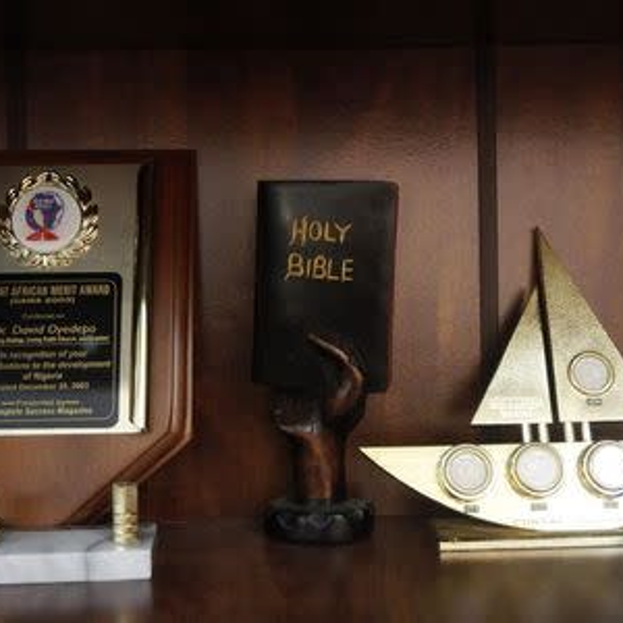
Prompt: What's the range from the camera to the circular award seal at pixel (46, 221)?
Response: approx. 111.8 cm

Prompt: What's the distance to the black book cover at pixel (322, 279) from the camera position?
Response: approx. 112.2 cm

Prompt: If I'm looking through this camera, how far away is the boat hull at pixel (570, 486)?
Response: approx. 108.7 cm

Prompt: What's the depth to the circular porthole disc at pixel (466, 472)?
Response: approx. 108.7 cm

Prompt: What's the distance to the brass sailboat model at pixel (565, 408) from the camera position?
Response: approx. 112.1 cm

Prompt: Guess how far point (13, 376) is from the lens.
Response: approx. 108.9 cm

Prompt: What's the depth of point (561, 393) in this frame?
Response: approx. 112.4 cm

